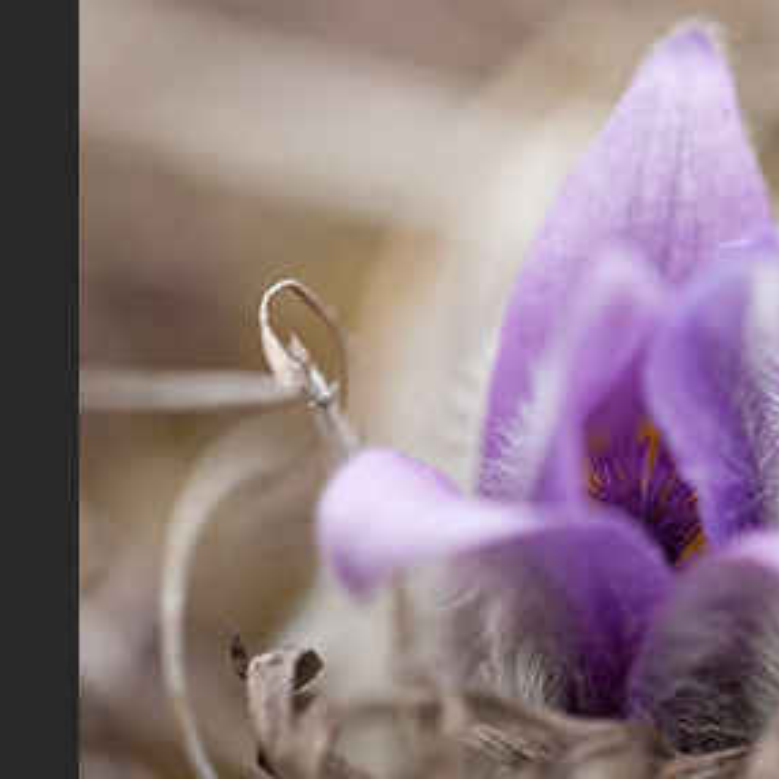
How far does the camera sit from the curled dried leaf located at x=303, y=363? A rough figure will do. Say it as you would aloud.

one hundred sixty-seven millimetres

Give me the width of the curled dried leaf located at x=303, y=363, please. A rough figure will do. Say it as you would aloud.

five millimetres

